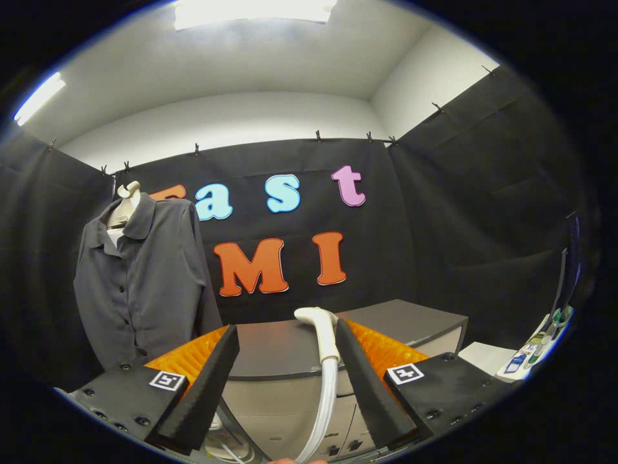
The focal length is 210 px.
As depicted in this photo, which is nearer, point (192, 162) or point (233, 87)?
point (192, 162)

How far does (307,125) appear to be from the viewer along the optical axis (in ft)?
5.636

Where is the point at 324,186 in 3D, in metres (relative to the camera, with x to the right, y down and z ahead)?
(0.104, -0.343, 1.344)

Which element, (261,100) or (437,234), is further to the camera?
(261,100)

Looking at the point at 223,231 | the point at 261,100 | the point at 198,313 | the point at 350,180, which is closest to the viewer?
the point at 198,313

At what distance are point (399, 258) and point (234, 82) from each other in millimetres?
2449

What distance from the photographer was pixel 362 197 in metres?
1.386

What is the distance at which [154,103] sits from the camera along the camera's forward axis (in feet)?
4.433

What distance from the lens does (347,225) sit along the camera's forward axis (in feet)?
4.333

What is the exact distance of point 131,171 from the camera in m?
1.035

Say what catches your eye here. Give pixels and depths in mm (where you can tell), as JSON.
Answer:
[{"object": "dark grey button-up shirt", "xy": [143, 284], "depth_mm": 366}, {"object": "pale mannequin bust", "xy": [126, 202], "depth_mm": 422}, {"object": "white sheet", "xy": [485, 355]}, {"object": "grey cabinet", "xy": [279, 352]}]

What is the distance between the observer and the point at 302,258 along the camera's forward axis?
48.05 inches

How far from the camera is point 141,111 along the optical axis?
135.9 cm

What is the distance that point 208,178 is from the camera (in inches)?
47.01

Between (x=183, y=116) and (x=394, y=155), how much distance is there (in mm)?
2025

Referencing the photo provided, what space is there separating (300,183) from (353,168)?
17.04 inches

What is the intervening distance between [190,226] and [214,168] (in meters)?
0.962

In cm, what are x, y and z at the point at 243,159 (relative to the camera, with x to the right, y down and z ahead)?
(-43.5, -56.9, 127.9)
